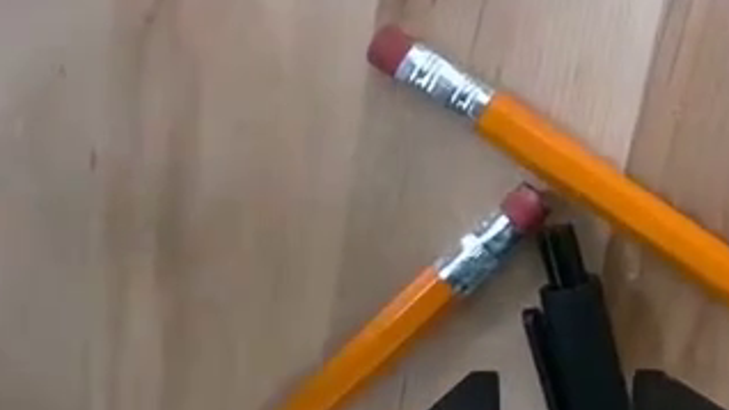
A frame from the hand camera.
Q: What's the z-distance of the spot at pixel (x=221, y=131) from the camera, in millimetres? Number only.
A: 132
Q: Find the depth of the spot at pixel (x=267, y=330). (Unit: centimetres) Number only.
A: 13.6
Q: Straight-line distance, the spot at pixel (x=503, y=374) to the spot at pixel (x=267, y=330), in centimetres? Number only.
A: 4.2
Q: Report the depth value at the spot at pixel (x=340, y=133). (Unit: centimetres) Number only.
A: 12.7
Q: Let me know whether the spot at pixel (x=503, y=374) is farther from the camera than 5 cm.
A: yes
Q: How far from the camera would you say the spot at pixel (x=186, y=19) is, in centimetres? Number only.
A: 13.1
